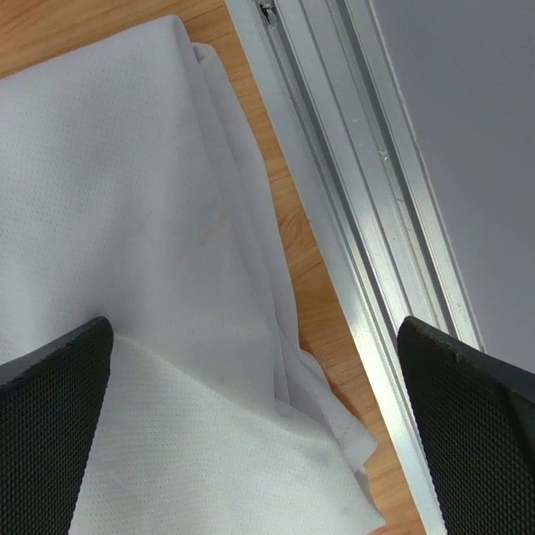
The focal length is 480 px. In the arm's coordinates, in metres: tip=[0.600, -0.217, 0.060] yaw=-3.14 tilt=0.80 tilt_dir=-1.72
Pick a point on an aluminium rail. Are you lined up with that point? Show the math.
Aluminium rail: pixel (360, 178)
Going straight down, the gripper lands at: (252, 314)
Gap right in the picture ≈ 0.044 m
Gap up in the picture ≈ 0.047 m
Picture right, in the arm's axes = (cos(yaw), sin(yaw)) = (cos(-3.14), sin(-3.14)) = (-1.000, -0.002)
Picture up, in the arm's axes = (-sin(yaw), cos(yaw)) = (0.002, -1.000)
Move = gap right × picture right + gap up × picture up = 0.044 × (-1.000, -0.002) + 0.047 × (0.002, -1.000) = (-0.044, -0.047) m
Target = tip + move = (0.600, -0.217) + (-0.044, -0.047) = (0.556, -0.264) m
Length of the move = √((-0.044)² + (-0.047)²) = 0.064 m
Lined up (within 0.02 m)? 0.064 ≥ 0.02, so no
